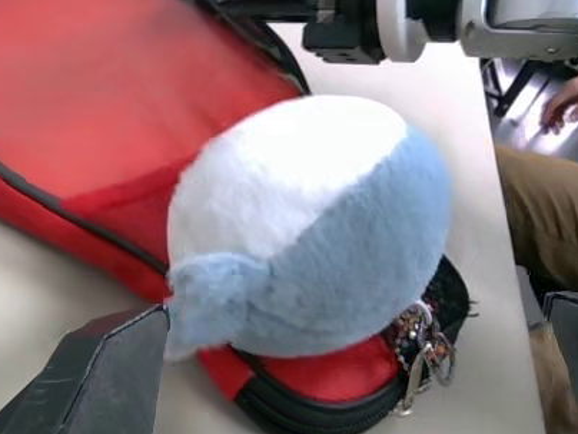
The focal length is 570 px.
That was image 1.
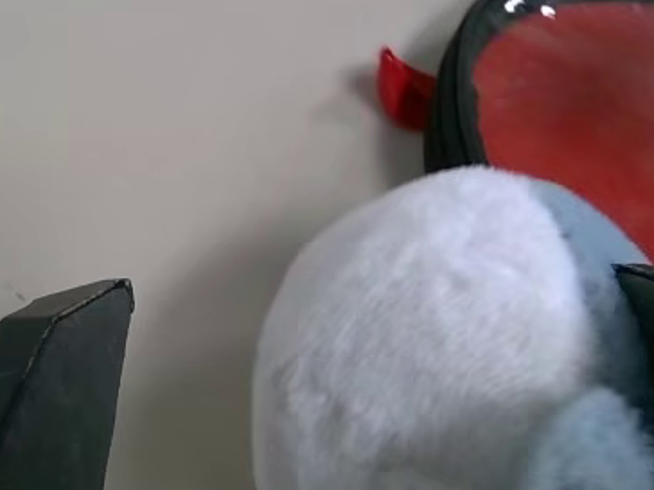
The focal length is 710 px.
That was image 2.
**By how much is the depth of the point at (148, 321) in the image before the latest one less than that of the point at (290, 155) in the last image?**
9.6 cm

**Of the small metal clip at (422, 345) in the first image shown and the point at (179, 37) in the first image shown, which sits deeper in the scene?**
the point at (179, 37) in the first image shown

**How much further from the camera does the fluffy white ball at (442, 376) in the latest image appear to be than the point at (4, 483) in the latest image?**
~2.8 cm

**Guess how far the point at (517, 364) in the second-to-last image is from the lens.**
~23.7 cm

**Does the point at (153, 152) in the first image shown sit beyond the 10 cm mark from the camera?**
yes

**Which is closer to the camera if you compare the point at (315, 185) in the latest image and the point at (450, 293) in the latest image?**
the point at (450, 293) in the latest image

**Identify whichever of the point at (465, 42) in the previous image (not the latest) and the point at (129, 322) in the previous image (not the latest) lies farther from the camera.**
the point at (465, 42) in the previous image (not the latest)

